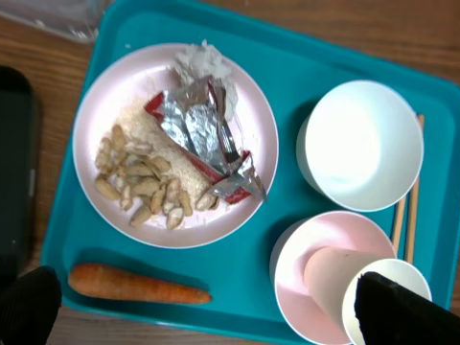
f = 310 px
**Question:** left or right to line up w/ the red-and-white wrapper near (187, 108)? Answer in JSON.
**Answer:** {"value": "left"}

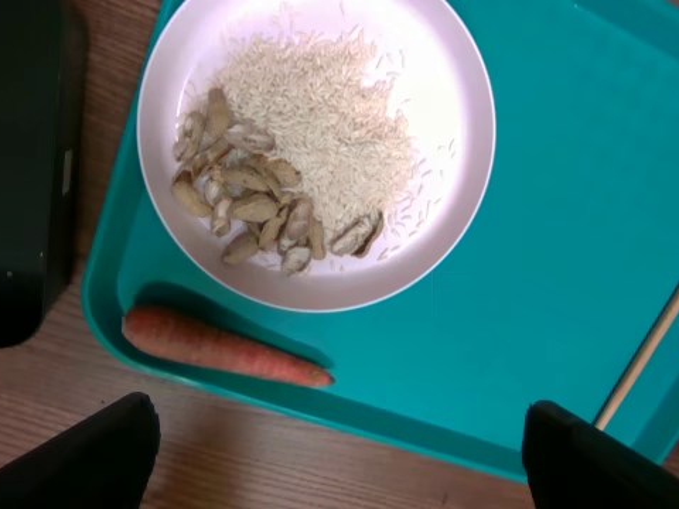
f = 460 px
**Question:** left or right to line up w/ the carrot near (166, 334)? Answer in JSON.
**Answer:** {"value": "left"}

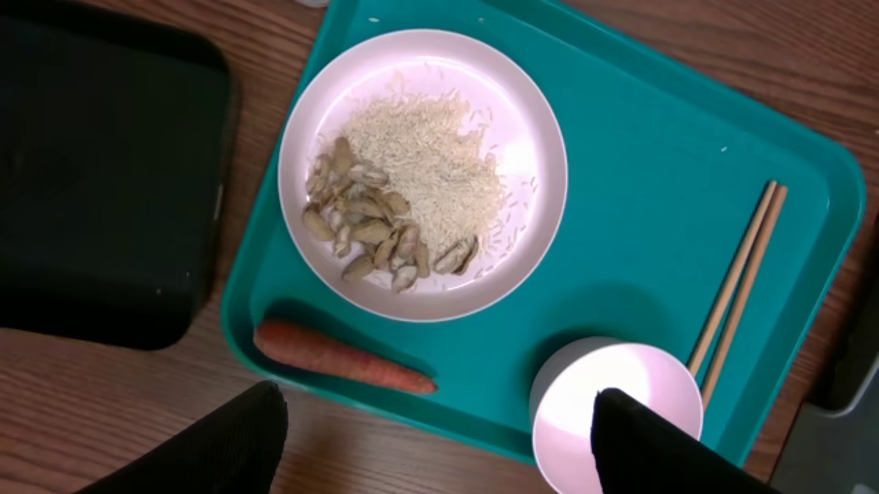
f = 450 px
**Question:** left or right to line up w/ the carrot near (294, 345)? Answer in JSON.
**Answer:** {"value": "left"}

